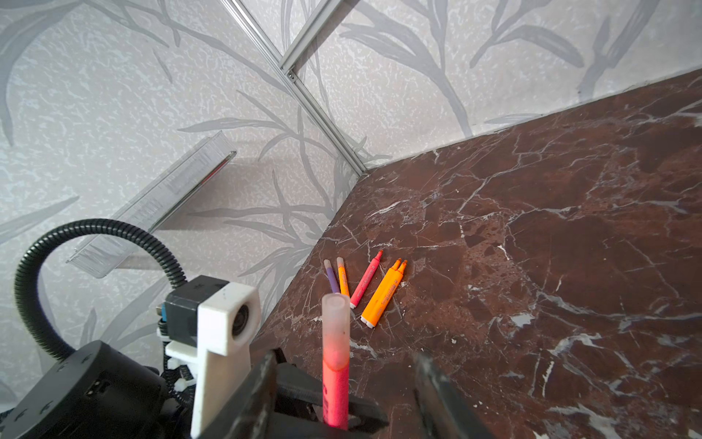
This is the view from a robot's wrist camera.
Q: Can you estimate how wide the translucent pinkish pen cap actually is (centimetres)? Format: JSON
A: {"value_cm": 1.4}
